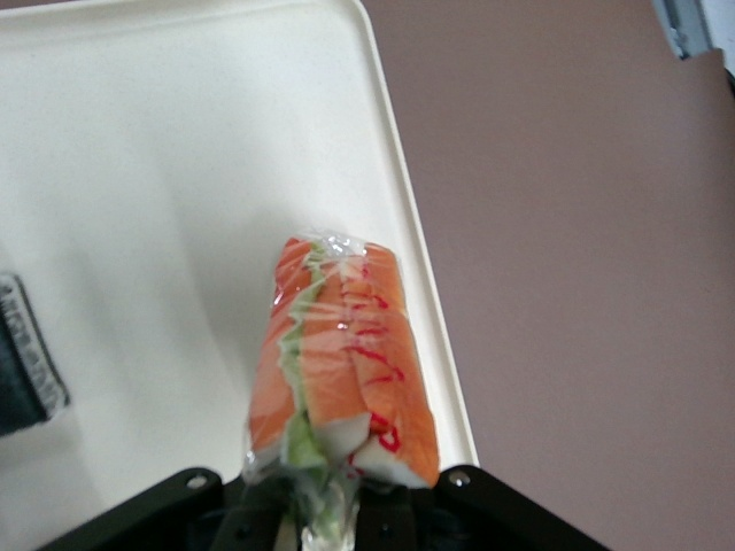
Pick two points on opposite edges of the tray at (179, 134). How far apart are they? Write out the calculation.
Real span ≈ 21.0 cm
Edges: (22, 278), (414, 203)
Apparent span = √((414 - 22)² + (278 - 203)²) = 399 px
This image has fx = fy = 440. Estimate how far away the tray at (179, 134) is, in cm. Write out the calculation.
Depth = focal length × real span / apparent span = 440 × 21.0 / 399 = 23.2 cm
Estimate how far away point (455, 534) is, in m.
0.098
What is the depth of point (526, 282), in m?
0.276
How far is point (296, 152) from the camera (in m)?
0.248
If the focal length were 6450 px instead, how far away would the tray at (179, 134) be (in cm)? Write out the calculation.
Depth = focal length × real span / apparent span = 6450 × 21.0 / 399 = 339.5 cm
